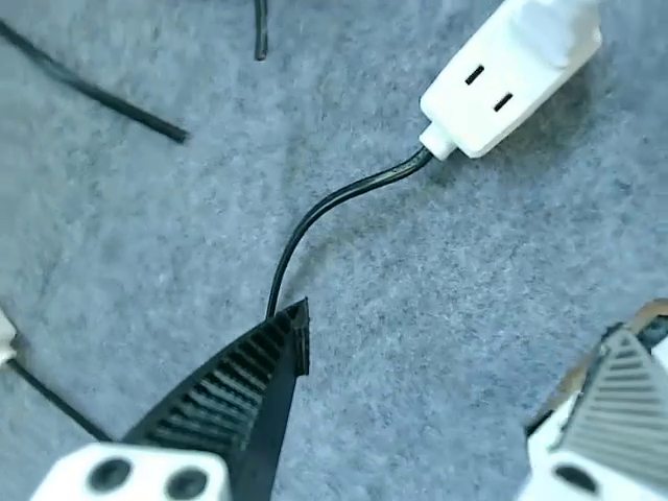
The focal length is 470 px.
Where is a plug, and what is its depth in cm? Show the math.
Position in the image: (532, 44)
Edges: (473, 35), (541, 103)
Apparent span = √((541 - 473)² + (103 - 35)²) = 96 px
Actual span ≈ 2.9 cm
Depth = focal length · actual span / apparent span = 470 · 2.9 / 96 = 14.2 cm
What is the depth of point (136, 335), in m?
0.240
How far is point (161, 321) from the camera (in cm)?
23.2
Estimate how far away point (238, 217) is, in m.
0.203
